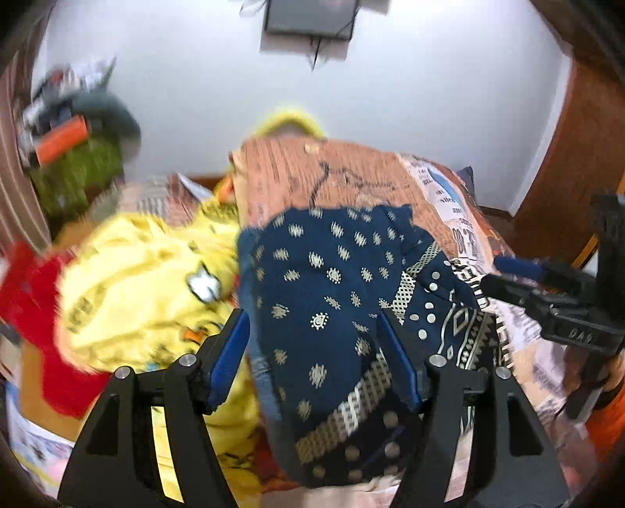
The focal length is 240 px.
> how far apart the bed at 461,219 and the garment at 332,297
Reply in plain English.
The estimated distance from the garment at 332,297 to the bed at 461,219 is 44.6 cm.
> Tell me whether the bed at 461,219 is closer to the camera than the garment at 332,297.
Nope.
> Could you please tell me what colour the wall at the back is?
The wall is white or very pale grey.
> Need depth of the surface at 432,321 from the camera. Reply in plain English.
The camera depth at the surface at 432,321 is 17.7 cm.
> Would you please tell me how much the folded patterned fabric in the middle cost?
Sorry, I can't tell from the photo.
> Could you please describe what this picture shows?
Black gripper jaws with blue pads reach towards folded patterned fabric on a cluttered surface, with more cloth piled to the left, another black and blue device at the right, and a pale wall behind.
